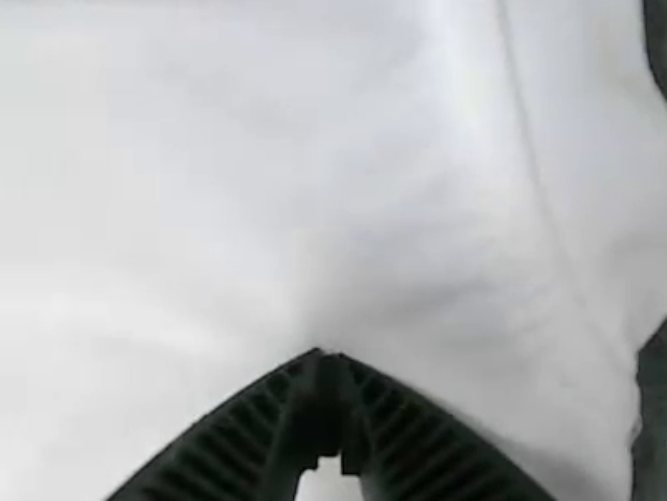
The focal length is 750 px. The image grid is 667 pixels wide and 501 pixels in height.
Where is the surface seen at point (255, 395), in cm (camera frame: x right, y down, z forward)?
(-1.2, 2.2, 11.4)

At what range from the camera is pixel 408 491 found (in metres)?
0.10

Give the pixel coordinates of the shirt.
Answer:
(202, 132)

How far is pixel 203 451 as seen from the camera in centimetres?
10.4

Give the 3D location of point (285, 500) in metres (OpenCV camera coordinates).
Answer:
(-0.007, 0.035, 0.105)

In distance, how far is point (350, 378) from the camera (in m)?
0.12

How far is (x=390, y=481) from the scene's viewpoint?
0.10 metres

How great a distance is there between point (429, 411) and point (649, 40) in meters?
0.06

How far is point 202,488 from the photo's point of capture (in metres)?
0.10

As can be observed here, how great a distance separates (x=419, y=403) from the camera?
0.11 meters

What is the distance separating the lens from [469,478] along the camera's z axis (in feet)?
0.32

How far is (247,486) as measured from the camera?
0.10m
